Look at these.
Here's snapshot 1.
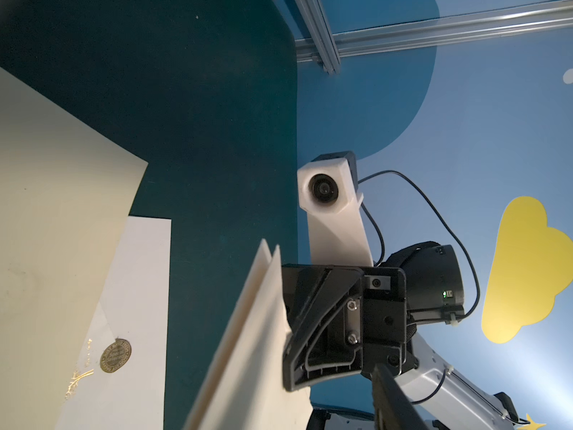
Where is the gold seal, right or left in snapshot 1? left
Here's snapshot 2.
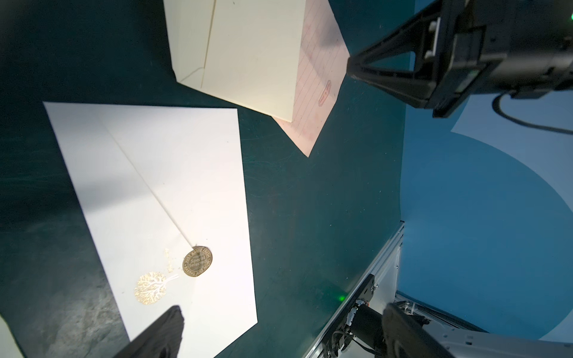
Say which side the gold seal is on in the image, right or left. left
